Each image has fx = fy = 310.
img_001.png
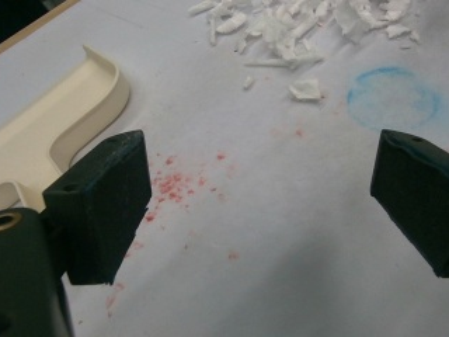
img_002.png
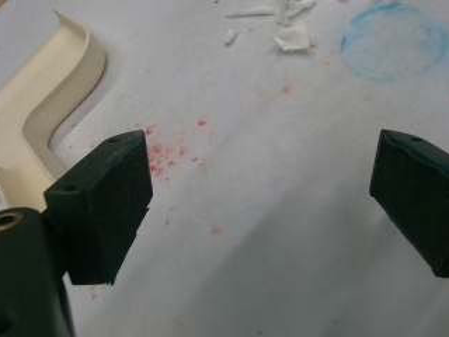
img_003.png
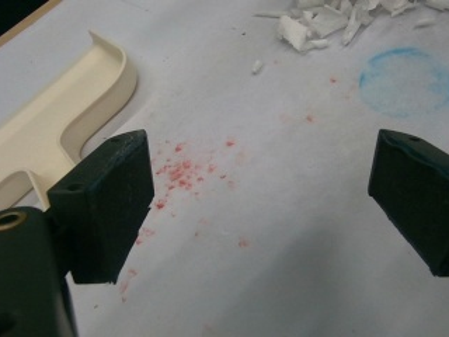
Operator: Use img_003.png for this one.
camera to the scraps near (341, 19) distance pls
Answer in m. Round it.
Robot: 0.19 m
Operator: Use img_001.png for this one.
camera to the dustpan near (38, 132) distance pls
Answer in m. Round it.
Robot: 0.25 m
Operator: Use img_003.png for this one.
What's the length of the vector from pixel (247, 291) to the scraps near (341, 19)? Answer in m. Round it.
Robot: 0.17 m
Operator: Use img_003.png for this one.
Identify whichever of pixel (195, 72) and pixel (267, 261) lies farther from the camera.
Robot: Pixel (195, 72)
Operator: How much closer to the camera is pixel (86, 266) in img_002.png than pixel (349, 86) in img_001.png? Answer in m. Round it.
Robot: 0.10 m
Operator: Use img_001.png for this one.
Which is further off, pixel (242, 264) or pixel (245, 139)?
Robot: Pixel (245, 139)
